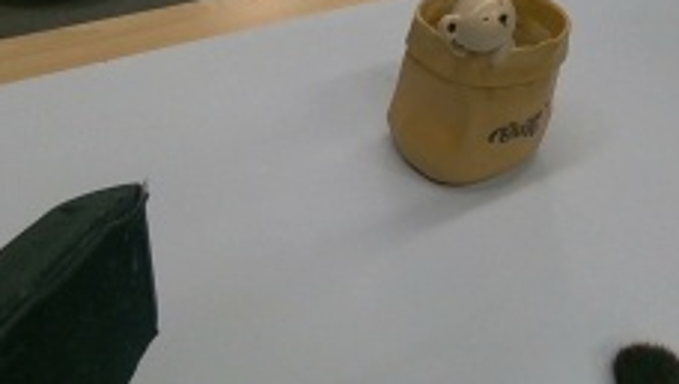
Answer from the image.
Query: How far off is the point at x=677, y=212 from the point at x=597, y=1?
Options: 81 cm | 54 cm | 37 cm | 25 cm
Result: 25 cm
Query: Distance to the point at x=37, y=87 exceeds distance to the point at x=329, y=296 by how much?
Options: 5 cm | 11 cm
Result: 11 cm
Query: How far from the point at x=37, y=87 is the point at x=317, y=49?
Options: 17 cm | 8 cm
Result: 17 cm
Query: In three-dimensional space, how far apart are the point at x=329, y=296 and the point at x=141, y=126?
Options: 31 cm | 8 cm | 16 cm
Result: 16 cm
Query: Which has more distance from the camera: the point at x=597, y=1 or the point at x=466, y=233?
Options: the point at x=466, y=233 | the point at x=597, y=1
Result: the point at x=597, y=1
